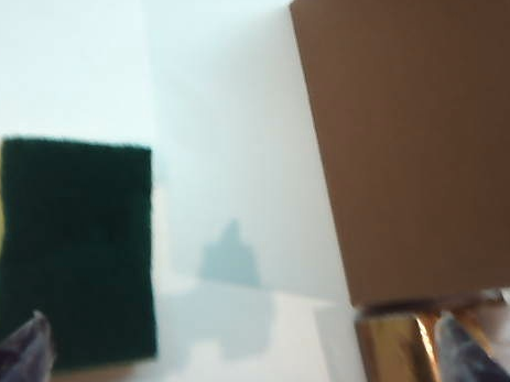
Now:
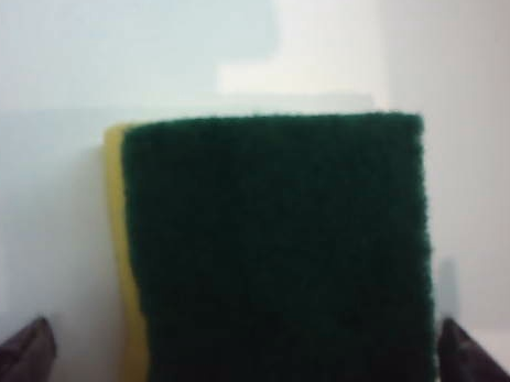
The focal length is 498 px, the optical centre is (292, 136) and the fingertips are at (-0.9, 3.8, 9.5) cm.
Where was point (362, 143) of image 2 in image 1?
[120, 158]
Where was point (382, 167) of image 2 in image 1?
[128, 167]
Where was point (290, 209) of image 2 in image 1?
[77, 179]
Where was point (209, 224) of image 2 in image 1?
[38, 180]
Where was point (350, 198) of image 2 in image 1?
[109, 178]
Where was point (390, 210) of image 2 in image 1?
[130, 187]
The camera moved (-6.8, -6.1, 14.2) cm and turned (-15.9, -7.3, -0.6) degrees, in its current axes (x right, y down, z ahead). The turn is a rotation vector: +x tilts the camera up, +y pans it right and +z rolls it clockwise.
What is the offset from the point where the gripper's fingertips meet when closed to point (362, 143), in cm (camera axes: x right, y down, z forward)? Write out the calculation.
In image 1: (120, 158)
Lens distortion: small
Without the rotation = (120, 158) rotated by (15.9, 7.3, 0.6) degrees = (186, 18)
Disparity in x = 186 - 362 = -176 px
Pixels from centre = 186 - 292 = -106 px
Depth = (focal length · move right - pixels from centre · move ahead) / disparity = (498 · (-6.8) - (-106) · 14.2) / (-176) = (-3386.4 - (-1505.2)) / (-176) = -1881.2 / (-176) = 10.7 cm
Right of the camera = (x - centre x) · depth / focal length = (362 - 292) · 10.7 / 498 = 1.5 cm
Down from the camera = (y - centre y) · depth / focal length = (143 - 136) · 10.7 / 498 = 0.2 cm
Offset = (right, down, depth) - fingertips = (1.5, 0.2, 10.7) - (-0.9, 3.8, 9.5) = (2.4, -3.6, 1.2) cm
If I closed now, would that point be between the fingertips? no
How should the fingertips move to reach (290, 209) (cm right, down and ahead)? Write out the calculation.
In image 1: (77, 179)
Lens distortion: small
Without the rotation = (77, 179) rotated by (15.9, 7.3, 0.6) degrees = (147, 39)
Disparity in y = 39 - 209 = -170 px
Pixels from centre = 39 - 136 = -97 px
Depth = (focal length · move down - pixels from centre · move ahead) / disparity = (498 · (-6.1) - (-97) · 14.2) / (-170) = (-3037.8 - (-1377.4)) / (-170) = -1660.4 / (-170) = 9.8 cm
Right of the camera = (x - centre x) · depth / focal length = (290 - 292) · 9.8 / 498 = 0.0 cm
Down from the camera = (y - centre y) · depth / focal length = (209 - 136) · 9.8 / 498 = 1.4 cm
Offset = (right, down, depth) - fingertips = (0.0, 1.4, 9.8) - (-0.9, 3.8, 9.5) = (0.9, -2.4, 0.3) cm
If I closed now, would that point be between the fingertips? no
